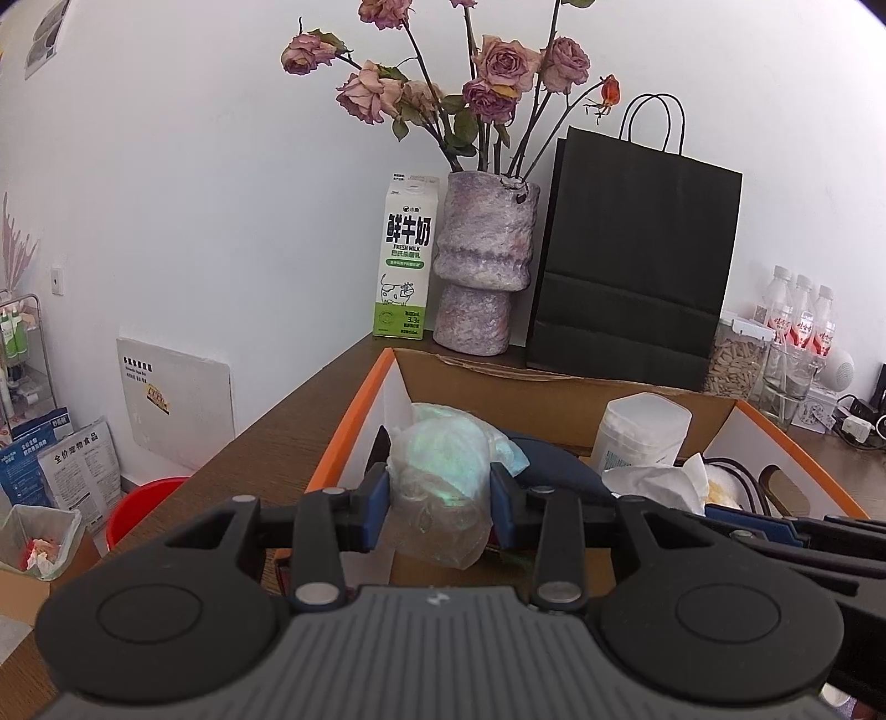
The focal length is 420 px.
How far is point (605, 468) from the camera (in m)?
0.238
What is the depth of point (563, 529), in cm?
8.2
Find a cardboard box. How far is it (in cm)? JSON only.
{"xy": [555, 409], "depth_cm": 33.5}
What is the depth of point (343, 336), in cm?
72.3
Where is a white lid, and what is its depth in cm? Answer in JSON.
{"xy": [644, 418], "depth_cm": 23.4}
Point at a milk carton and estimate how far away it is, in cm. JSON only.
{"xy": [410, 208], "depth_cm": 53.4}
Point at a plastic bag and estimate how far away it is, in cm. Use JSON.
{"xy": [438, 463], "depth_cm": 13.8}
